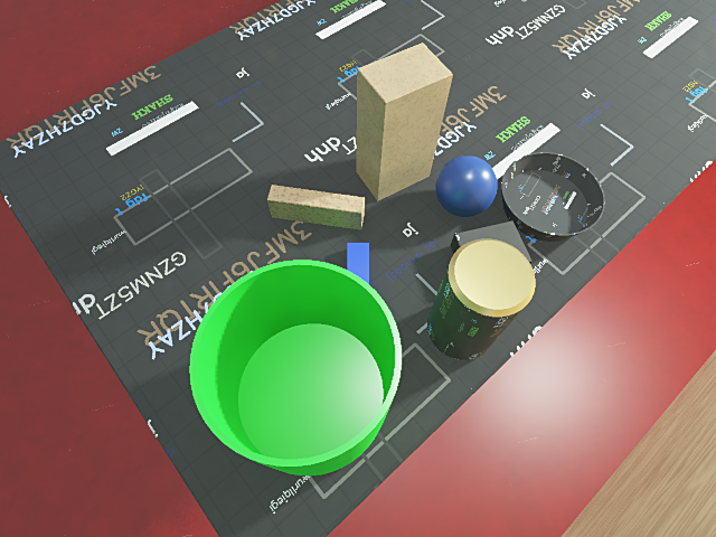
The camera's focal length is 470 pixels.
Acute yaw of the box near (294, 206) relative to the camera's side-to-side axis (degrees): 9
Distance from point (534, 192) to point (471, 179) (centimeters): 10.5
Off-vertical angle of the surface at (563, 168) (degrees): 19
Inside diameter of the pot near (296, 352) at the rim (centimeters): 13.5
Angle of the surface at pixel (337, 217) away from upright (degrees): 0
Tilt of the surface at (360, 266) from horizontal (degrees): 0
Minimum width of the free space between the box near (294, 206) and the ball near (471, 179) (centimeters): 7.7
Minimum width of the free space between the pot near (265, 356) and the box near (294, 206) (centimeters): 11.0
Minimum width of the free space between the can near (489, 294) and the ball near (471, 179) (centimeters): 8.4
